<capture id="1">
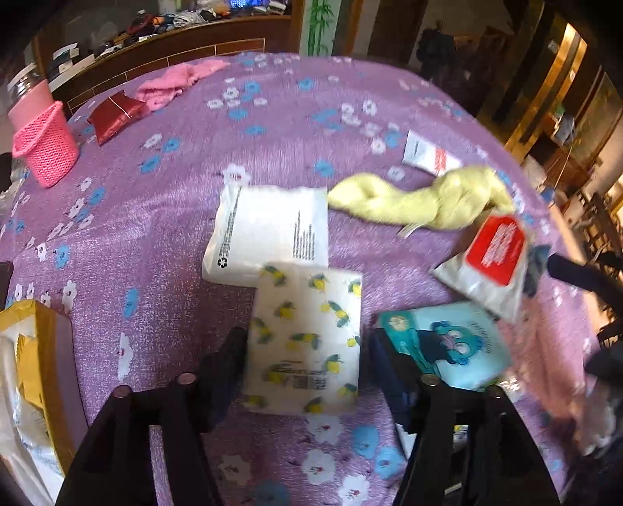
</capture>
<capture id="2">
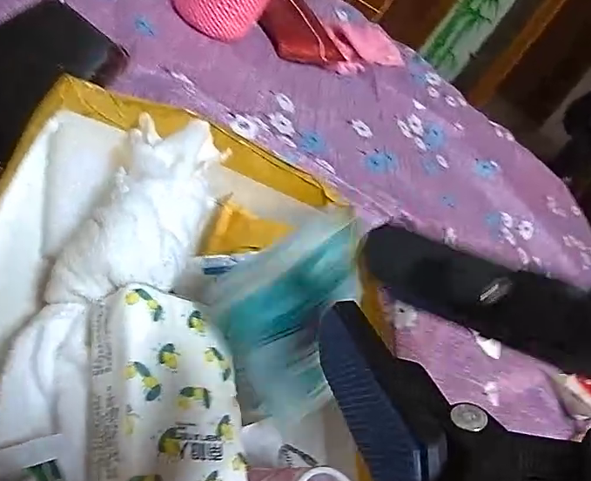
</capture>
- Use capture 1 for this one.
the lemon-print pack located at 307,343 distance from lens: 105 millimetres.
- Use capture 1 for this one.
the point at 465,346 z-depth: 103 millimetres.
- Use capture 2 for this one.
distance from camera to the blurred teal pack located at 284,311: 185 millimetres.
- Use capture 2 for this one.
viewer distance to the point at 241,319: 194 millimetres.
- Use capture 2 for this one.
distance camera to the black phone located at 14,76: 249 millimetres.
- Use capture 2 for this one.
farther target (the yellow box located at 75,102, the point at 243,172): The point at 243,172.
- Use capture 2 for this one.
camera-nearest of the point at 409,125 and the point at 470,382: The point at 470,382.
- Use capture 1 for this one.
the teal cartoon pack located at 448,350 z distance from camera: 102 millimetres.
